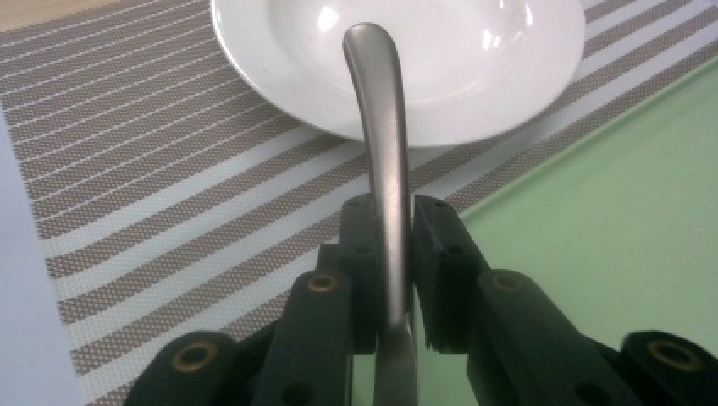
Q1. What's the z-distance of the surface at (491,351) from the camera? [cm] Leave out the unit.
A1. 6

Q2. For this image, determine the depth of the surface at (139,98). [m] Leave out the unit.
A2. 0.21

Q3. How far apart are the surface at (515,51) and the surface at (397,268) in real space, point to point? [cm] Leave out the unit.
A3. 18

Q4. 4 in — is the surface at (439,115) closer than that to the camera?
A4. no

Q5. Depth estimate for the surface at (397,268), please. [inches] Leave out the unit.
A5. 4

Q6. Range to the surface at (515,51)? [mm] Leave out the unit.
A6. 210

